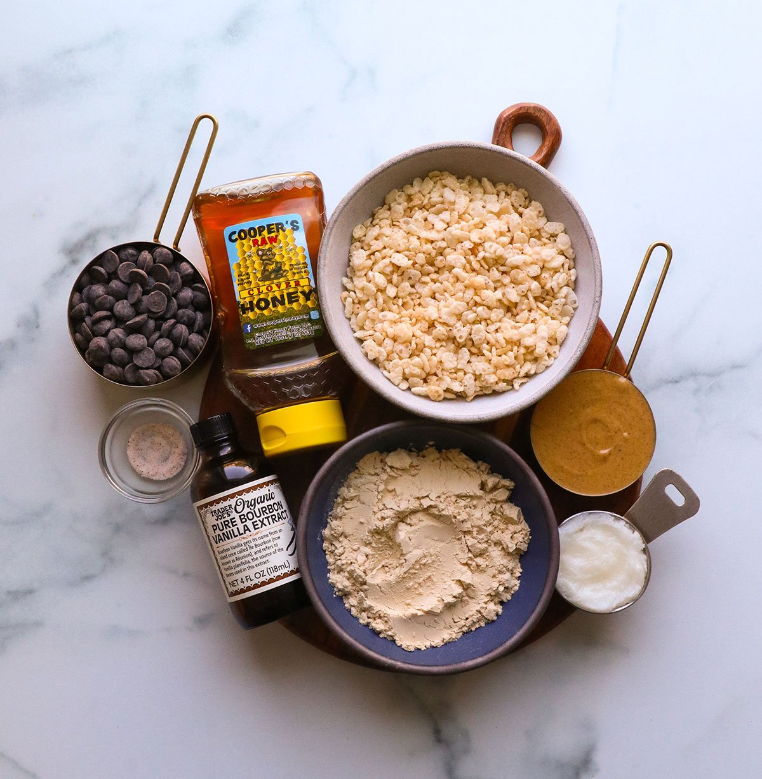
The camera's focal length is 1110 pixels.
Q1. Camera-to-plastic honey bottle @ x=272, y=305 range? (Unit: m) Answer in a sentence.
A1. The camera is separated from the plastic honey bottle @ x=272, y=305 by 0.633 metres.

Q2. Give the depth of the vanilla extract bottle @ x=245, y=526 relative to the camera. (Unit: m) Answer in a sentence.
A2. The z-distance from the camera to the vanilla extract bottle @ x=245, y=526 is 0.621 metres.

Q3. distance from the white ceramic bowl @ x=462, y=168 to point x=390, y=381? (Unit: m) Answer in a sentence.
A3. Measured in 3D, the distance from the white ceramic bowl @ x=462, y=168 to point x=390, y=381 is 0.130 metres.

